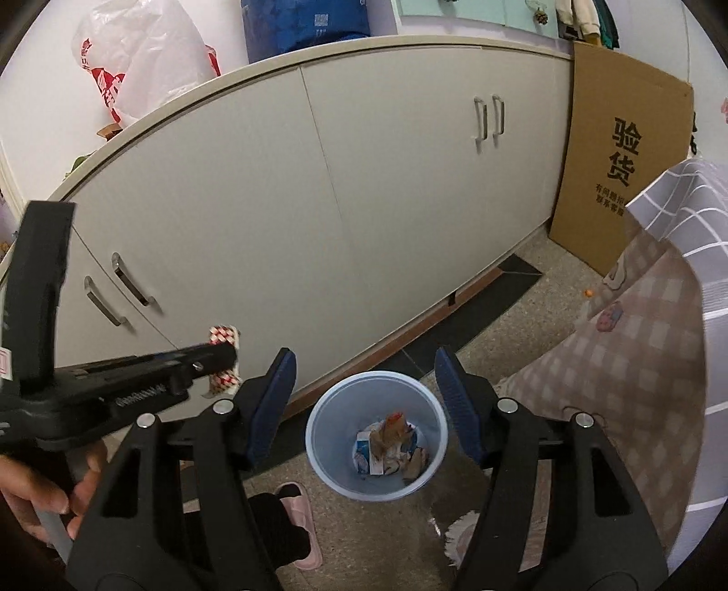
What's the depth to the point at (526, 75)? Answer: 474mm from the camera.
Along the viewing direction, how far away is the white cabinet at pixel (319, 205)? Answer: Looks like 430mm.
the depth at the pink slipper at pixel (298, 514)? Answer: Looks like 491mm.
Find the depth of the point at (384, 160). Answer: Depth: 445mm.
